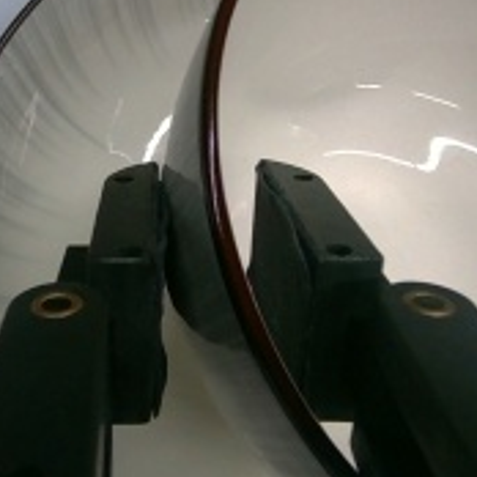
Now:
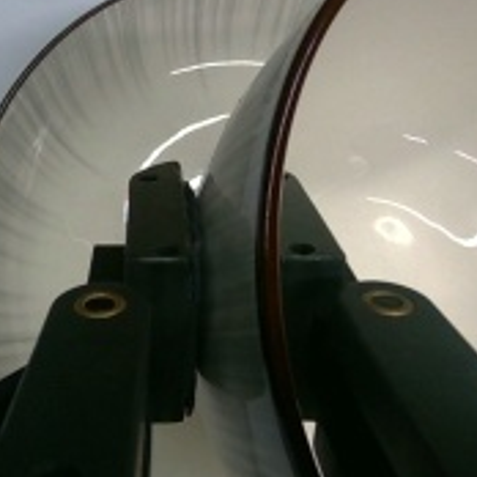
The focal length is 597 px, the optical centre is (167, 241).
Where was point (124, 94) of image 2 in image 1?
[130, 51]
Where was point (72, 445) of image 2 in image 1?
on the gripper
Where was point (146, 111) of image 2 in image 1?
[156, 70]
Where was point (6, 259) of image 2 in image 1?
out of view
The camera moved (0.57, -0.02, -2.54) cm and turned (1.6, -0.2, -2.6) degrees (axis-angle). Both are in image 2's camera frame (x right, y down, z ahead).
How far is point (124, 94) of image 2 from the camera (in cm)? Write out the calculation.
Match in image 1: (130, 51)
Lens distortion: small
Corrected for the turn = (130, 51) rotated by (-1.6, 0.2, 2.6) degrees = (141, 68)
Parallax in y = 68 - 94 = -26 px
Pixels from centre = 68 - 241 = -173 px
Depth = (focal length * move down - pixels from centre * move ahead) / parallax = (597 * (-0.02) - (-173) * (-2.54)) / (-26) = (-11.94 - 439.42) / (-26) = -451.36 / (-26) = 17.4 cm
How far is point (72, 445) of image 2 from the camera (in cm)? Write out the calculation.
Match in image 1: it moves with the camera, so can't triangulate
Estimated depth ≈ 5.3 cm
